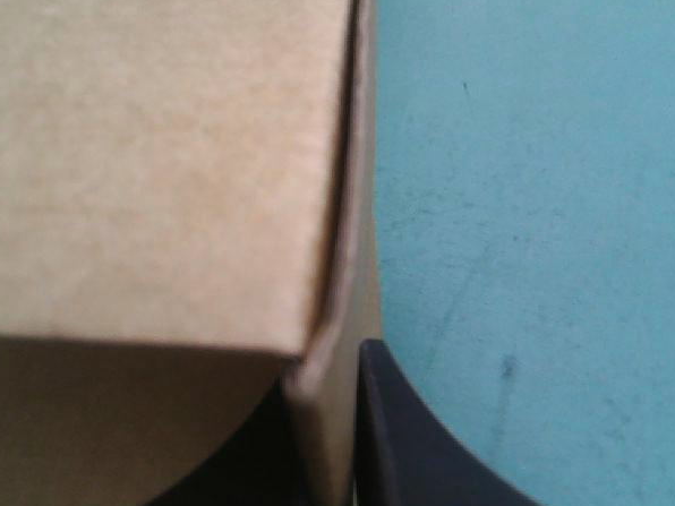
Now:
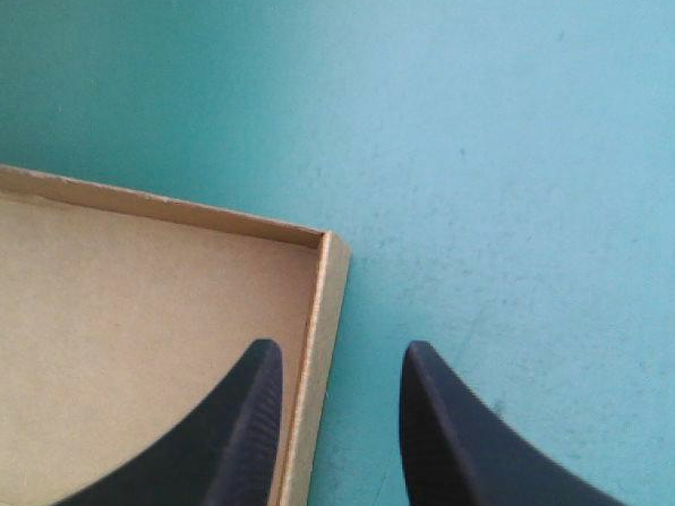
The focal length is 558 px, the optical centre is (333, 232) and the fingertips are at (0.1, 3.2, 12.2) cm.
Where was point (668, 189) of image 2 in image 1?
out of view
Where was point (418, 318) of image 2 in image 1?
[408, 254]
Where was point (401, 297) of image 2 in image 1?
[389, 229]
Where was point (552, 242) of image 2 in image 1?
[571, 174]
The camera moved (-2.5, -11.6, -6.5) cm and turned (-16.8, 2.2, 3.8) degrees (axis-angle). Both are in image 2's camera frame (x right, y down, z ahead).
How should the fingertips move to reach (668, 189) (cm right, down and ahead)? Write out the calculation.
Match in image 1: out of view, so can't triangulate
Estimated depth ≈ 31.1 cm
Right of the camera ≈ 18.4 cm
Down from the camera ≈ -2.4 cm
From the fingertips = (right, down, depth) − fingertips = (18.4, -2.4, 31.1) − (0.1, 3.2, 12.2) = (18.3, -5.6, 18.9) cm
Is that point where the fingertips would close? no
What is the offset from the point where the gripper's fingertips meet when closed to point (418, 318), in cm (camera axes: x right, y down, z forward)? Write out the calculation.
Match in image 1: (408, 254)
Lens distortion: small
With the camera's turn undone = (408, 254) rotated by (16.8, -2.2, -3.8) degrees = (384, 83)
Shift in y = 83 − 318 = -235 px
Pixels from centre = 83 − 232 = -149 px
Depth = (focal length × move down − pixels from centre × move ahead) / shift = (558 × (-11.6) − (-149) × (-6.5)) / (-235) = (-6472.8 − 968.5) / (-235) = -7441.3 / (-235) = 31.7 cm
Right of the camera = (x − centre x) × depth / focal length = (418 − 333) × 31.7 / 558 = 4.8 cm
Down from the camera = (y − centre y) × depth / focal length = (318 − 232) × 31.7 / 558 = 4.9 cm
From the fingertips = (right, down, depth) − fingertips = (4.8, 4.9, 31.7) − (0.1, 3.2, 12.2) = (4.7, 1.7, 19.5) cm
Is that point where the fingertips would close? no
